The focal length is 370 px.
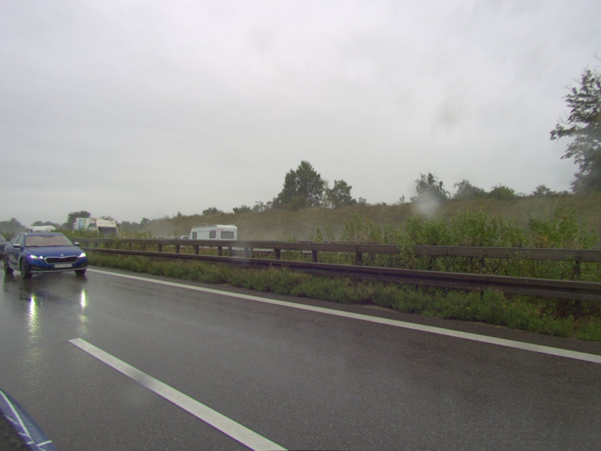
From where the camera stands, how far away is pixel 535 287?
18.9ft

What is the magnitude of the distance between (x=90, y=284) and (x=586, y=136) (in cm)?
4807

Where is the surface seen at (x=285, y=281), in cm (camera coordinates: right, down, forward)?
(-36, 129, 889)

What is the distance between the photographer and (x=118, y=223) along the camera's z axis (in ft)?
141

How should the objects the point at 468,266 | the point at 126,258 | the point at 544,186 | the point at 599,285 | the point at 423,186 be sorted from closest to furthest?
the point at 599,285 → the point at 468,266 → the point at 126,258 → the point at 544,186 → the point at 423,186

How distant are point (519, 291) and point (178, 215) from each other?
79661 mm

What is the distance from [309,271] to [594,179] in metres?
42.4

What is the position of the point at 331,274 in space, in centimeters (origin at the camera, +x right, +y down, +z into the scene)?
(72, 108, 855)

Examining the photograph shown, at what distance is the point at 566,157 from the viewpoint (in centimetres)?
4046

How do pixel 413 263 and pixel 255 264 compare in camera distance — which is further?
pixel 255 264

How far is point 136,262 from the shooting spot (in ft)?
47.7

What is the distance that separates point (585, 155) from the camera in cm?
3515

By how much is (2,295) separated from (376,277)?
885 centimetres

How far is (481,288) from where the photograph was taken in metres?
6.20

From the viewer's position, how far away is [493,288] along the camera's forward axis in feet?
20.1

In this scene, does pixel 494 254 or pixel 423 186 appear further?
pixel 423 186

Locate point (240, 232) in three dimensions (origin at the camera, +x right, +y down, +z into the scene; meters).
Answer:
(-5.14, 0.56, 32.40)

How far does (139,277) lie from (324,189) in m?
62.4

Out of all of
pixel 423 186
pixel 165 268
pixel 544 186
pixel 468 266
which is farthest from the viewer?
pixel 423 186

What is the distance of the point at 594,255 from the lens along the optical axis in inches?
211

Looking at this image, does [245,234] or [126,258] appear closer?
[126,258]

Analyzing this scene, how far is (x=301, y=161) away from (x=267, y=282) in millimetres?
66019

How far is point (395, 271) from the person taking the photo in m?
7.37
